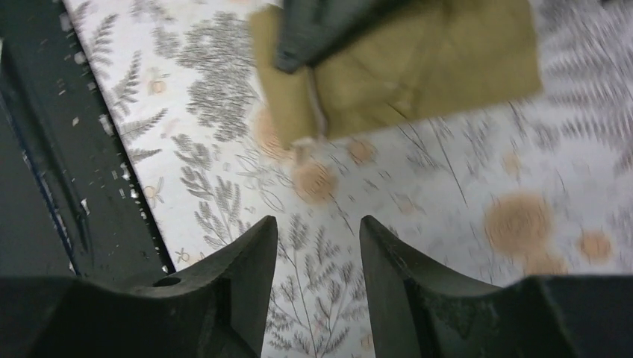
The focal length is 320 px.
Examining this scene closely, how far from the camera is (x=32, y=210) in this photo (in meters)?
0.225

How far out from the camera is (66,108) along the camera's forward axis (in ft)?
0.727

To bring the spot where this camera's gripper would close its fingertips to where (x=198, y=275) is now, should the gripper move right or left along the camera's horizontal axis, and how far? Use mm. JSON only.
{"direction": "left", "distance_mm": 30}

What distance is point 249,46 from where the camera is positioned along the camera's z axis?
0.216m

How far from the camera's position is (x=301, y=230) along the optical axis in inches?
8.83

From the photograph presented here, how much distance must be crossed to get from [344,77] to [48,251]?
0.785 feet

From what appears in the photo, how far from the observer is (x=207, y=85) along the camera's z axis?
21.9 cm

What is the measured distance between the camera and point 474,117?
8.48 inches

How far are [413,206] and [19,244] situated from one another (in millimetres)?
279

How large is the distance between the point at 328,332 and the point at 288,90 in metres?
0.168

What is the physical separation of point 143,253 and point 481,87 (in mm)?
257

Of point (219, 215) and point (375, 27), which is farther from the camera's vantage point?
point (219, 215)

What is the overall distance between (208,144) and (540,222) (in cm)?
23.4

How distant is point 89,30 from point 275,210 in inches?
6.97

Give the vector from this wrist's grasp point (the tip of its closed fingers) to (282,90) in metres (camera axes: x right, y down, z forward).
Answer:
(-0.022, -0.075, 0.048)

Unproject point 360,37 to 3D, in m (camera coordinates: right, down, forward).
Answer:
(0.026, -0.092, 0.205)

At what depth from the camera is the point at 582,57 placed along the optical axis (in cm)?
21.1

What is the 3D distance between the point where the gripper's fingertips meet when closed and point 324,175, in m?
0.075

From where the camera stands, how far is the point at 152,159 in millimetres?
223

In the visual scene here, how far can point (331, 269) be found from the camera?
0.226 meters

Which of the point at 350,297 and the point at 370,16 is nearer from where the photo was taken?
the point at 370,16

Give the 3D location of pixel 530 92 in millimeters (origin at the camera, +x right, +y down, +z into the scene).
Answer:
(138, -59, 209)

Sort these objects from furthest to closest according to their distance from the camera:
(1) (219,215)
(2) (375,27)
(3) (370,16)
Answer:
1. (1) (219,215)
2. (2) (375,27)
3. (3) (370,16)

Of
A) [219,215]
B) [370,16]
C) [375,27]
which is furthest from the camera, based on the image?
[219,215]

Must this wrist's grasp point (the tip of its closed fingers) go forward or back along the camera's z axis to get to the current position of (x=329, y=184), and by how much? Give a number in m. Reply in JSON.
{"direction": "forward", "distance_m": 0.072}

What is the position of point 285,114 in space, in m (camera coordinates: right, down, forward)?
(-0.021, -0.042, 0.201)

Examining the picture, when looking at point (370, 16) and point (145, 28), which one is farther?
point (145, 28)
